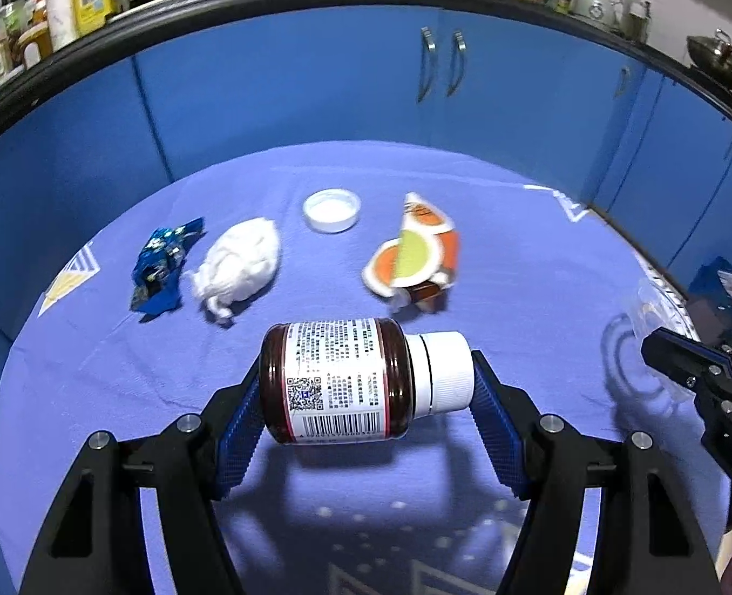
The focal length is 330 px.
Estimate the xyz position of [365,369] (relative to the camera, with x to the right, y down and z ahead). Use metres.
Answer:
(0.000, 0.021, 0.096)

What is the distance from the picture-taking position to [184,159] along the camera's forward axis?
30.0 centimetres

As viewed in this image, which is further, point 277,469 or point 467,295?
point 467,295

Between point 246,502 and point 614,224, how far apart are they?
1608 mm

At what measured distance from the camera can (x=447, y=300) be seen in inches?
7.80

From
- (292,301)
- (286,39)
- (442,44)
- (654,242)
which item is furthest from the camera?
(654,242)

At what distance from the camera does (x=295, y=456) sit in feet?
0.464

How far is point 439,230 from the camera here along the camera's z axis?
18.3 cm

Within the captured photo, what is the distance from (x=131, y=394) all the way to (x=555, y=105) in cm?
84.2

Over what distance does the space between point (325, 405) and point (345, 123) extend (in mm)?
376

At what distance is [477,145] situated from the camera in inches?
21.14

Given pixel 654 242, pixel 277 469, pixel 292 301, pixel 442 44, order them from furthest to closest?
pixel 654 242, pixel 442 44, pixel 292 301, pixel 277 469

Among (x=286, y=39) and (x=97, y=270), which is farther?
(x=286, y=39)

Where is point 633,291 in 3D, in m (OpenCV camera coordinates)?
(0.214, -0.001, 0.204)

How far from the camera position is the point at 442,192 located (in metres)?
0.265

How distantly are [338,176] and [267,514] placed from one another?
0.835 feet

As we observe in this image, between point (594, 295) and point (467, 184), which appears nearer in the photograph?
point (594, 295)

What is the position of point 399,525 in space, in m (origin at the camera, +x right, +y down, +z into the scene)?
(0.014, 0.102, 0.123)

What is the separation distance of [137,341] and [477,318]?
21.0cm

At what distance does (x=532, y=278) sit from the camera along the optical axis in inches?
8.29

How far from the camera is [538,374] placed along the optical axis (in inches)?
6.60

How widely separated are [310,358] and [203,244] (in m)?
0.172

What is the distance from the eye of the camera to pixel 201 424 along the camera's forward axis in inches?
2.84
